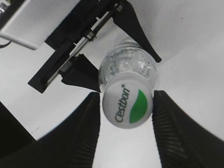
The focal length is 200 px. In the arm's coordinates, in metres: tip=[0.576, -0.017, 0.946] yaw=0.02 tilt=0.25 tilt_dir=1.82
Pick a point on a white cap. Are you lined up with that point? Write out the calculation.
White cap: pixel (127, 106)
Where the gripper would land: (126, 106)
Gap right in the picture ≈ 0.000 m
Gap up in the picture ≈ 0.004 m
Picture right, in the arm's axes = (cos(yaw), sin(yaw)) = (cos(0.02), sin(0.02)) = (1.000, 0.020)
Picture up, in the arm's axes = (-sin(yaw), cos(yaw)) = (-0.020, 1.000)
Move = gap right × picture right + gap up × picture up = 0.000 × (1.000, 0.020) + 0.004 × (-0.020, 1.000) = (0.000, 0.004) m
Goal = tip + move = (0.576, -0.017) + (0.000, 0.004) = (0.576, -0.013) m
Length of the move = √(0.000² + 0.004²) = 0.004 m
Lined up (within 0.02 m)? 0.004 < 0.02, so yes
